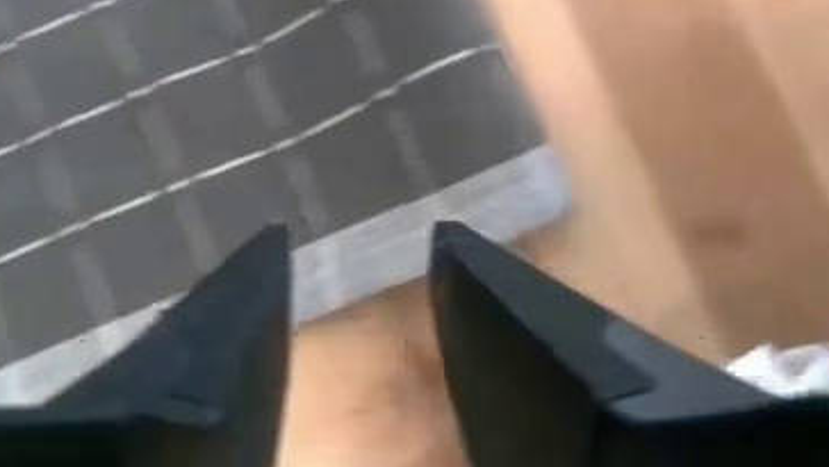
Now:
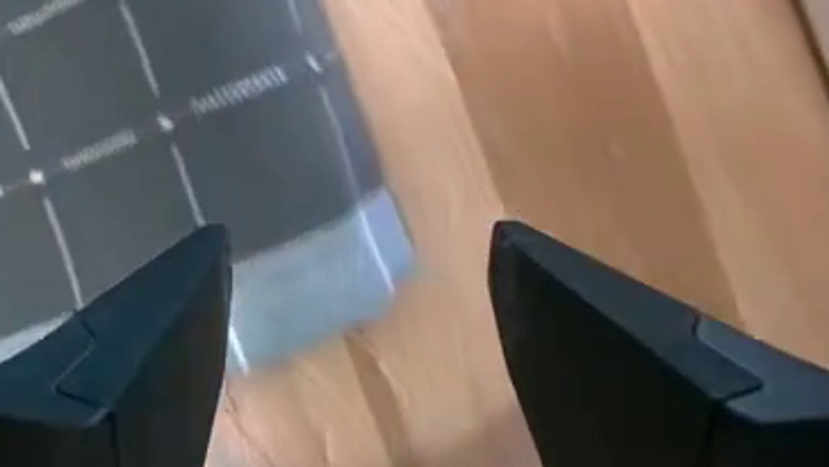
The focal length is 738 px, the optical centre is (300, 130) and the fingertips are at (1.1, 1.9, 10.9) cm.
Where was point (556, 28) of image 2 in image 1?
[675, 24]
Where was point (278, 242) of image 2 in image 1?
[474, 171]
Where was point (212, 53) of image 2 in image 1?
[420, 39]
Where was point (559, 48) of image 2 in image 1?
[678, 39]
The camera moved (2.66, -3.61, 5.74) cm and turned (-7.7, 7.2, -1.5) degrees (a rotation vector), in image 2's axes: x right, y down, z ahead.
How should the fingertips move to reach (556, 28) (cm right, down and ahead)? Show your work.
Match in image 1: (675, 24)
Lens distortion: small
Without the rotation = (675, 24) rotated by (7.7, -7.2, 1.5) degrees = (577, -63)
Parallax in y = -63 - 28 = -91 px
Pixels from centre = -63 - 130 = -193 px
Depth = (focal length * move down - pixels from centre * move ahead) / parallax = (738 * (-3.61) - (-193) * 5.74) / (-91) = (-2664.18 - (-1107.82)) / (-91) = -1556.36 / (-91) = 17.1 cm
Right of the camera = (x - centre x) * depth / focal length = (556 - 300) * 17.1 / 738 = 5.9 cm
Down from the camera = (y - centre y) * depth / focal length = (28 - 130) * 17.1 / 738 = -2.4 cm
Offset = (right, down, depth) - fingertips = (5.9, -2.4, 17.1) - (1.1, 1.9, 10.9) = (4.8, -4.3, 6.2) cm
Between the fingers? no
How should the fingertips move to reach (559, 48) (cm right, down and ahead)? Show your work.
Match in image 1: (678, 39)
Lens distortion: small
Without the rotation = (678, 39) rotated by (7.7, -7.2, 1.5) degrees = (578, -48)
Parallax in y = -48 - 48 = -96 px
Pixels from centre = -48 - 130 = -178 px
Depth = (focal length * move down - pixels from centre * move ahead) / parallax = (738 * (-3.61) - (-178) * 5.74) / (-96) = (-2664.18 - (-1021.72)) / (-96) = -1642.46 / (-96) = 17.1 cm
Right of the camera = (x - centre x) * depth / focal length = (559 - 300) * 17.1 / 738 = 6.0 cm
Down from the camera = (y - centre y) * depth / focal length = (48 - 130) * 17.1 / 738 = -1.9 cm
Offset = (right, down, depth) - fingertips = (6.0, -1.9, 17.1) - (1.1, 1.9, 10.9) = (4.9, -3.8, 6.2) cm
Between the fingers? no
